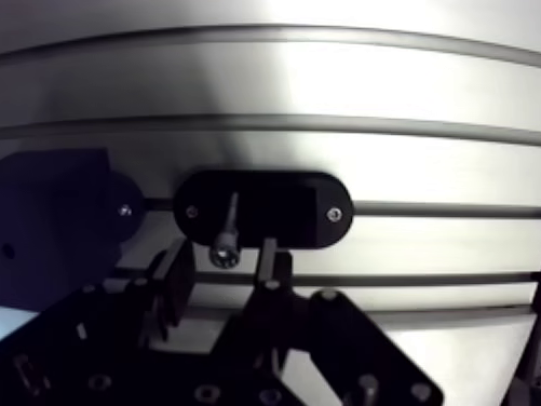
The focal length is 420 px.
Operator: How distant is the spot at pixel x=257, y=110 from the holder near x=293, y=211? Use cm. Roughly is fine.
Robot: My estimate is 6 centimeters.
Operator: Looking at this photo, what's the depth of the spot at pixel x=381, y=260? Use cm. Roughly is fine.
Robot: Maybe 25 centimeters.
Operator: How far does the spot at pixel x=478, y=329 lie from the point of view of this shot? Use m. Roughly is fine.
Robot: About 0.25 meters from the camera.
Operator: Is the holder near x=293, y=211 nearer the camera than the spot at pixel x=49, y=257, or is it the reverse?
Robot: The spot at pixel x=49, y=257.
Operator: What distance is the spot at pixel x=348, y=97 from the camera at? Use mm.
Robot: Maybe 218 millimeters.
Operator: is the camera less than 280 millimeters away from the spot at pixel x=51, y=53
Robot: Yes.
